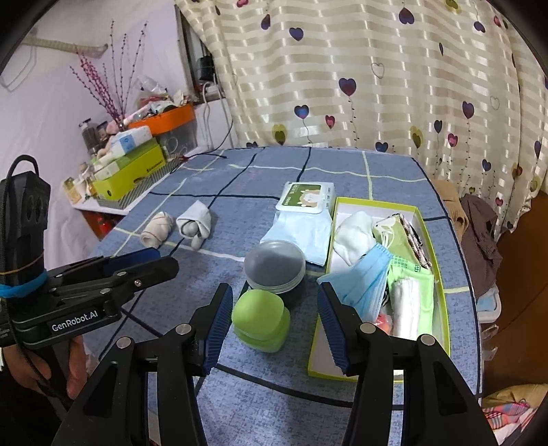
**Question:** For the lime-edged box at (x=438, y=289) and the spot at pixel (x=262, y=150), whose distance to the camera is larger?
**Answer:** The spot at pixel (x=262, y=150)

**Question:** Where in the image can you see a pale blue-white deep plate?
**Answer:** Not in view

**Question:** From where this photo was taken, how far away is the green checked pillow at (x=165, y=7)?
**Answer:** Not in view

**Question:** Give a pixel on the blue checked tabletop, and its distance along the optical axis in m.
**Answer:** (x=387, y=165), 0.499 metres

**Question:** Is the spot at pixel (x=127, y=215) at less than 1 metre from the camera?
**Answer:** Yes

